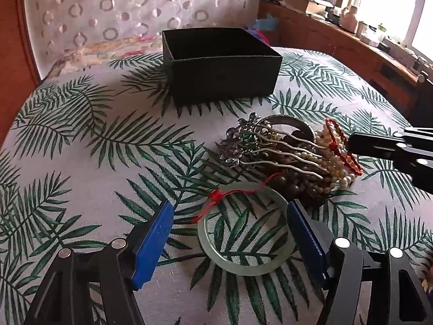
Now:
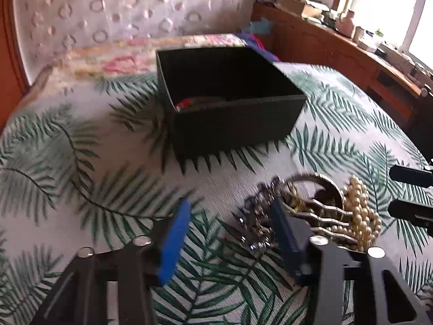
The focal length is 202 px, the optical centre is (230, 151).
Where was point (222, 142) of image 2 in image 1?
[212, 90]
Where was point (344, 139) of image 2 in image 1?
[326, 102]
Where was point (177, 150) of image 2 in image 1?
[176, 99]
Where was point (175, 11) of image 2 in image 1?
[183, 10]
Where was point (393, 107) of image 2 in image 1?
[396, 99]
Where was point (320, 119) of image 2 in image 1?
[304, 87]
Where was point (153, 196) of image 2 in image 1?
[152, 130]
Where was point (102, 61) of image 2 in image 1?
[112, 56]
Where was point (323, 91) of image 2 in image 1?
[311, 68]
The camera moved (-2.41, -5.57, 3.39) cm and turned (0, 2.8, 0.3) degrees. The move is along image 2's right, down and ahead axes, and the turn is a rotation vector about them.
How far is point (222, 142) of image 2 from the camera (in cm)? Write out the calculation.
Same point in image 1: (212, 90)
Lens distortion: small
Without the rotation = (212, 90) rotated by (0, -2.8, -0.3) degrees = (202, 90)
Parallax in y = 90 - 142 = -52 px
Pixels from centre = 90 - 151 = -61 px
Depth = (focal length × move down - pixels from centre × move ahead) / parallax = (202 × (-5.57) - (-61) × 3.39) / (-52) = (-1125.14 - (-206.79)) / (-52) = -918.35 / (-52) = 17.7 cm
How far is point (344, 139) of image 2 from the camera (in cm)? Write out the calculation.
Same point in image 1: (326, 102)
Lens distortion: too large to triangulate
Depth by eye ≈ 23.9 cm
